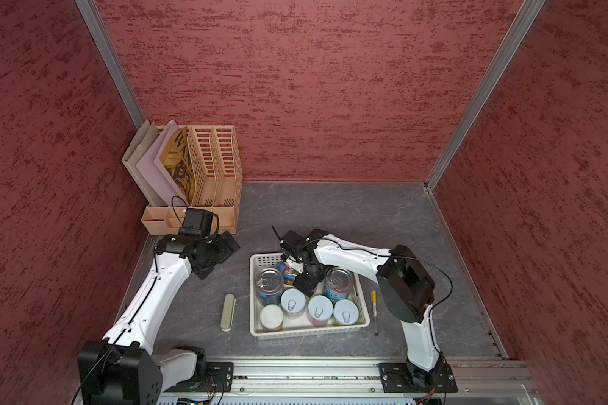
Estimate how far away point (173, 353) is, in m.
0.612
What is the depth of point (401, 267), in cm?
57.8
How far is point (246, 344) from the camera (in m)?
0.814
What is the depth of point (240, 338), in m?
0.820
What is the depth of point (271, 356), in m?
0.795
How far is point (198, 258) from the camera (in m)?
0.578
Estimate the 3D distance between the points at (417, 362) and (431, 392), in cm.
17.9
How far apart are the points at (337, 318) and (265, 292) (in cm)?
22.4
